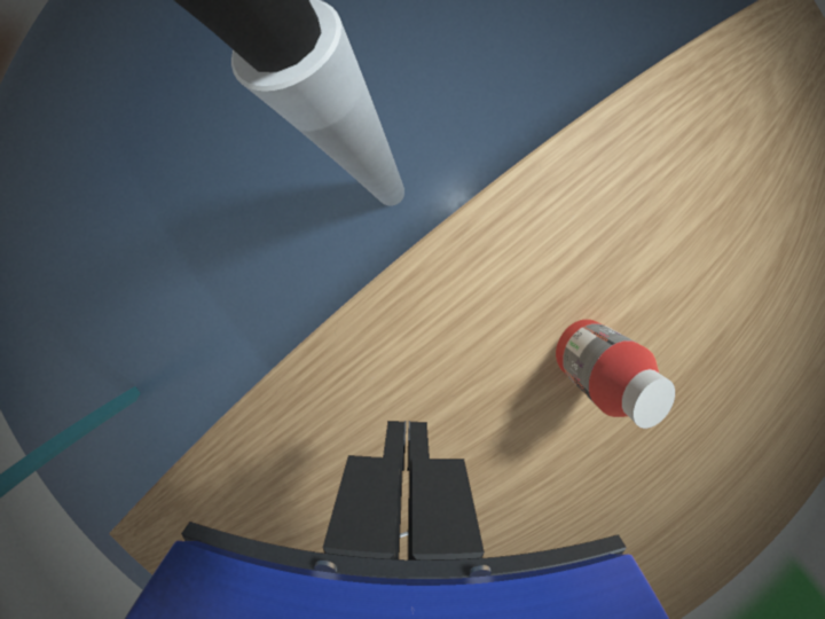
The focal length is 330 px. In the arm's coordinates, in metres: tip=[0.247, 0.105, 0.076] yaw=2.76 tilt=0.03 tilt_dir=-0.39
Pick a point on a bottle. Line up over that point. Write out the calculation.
Bottle: at (614, 373)
Spot straight below the gripper: (413, 351)
Gap right in the image: about 0.116 m
Gap up in the image: about 0.015 m (measured in the arm's xy plane; from this camera angle, the point appears below the landing spot)
Image right, in the arm's axes = (cos(yaw), sin(yaw)) = (cos(2.76), sin(2.76)) = (-0.928, 0.372)
Image up, in the arm's axes = (-sin(yaw), cos(yaw)) = (-0.372, -0.928)
Move = gap right * image right + gap up * image up = 0.116 * (-0.928, 0.372) + 0.015 * (-0.372, -0.928) = (-0.113, 0.029) m
Goal = tip + move = (0.247, 0.105) + (-0.113, 0.029) = (0.134, 0.134) m
Distance to move = sqrt((-0.113)^2 + 0.029^2) = 0.117 m
Already lined up (within 0.02 m)? 0.117 >= 0.02, so no
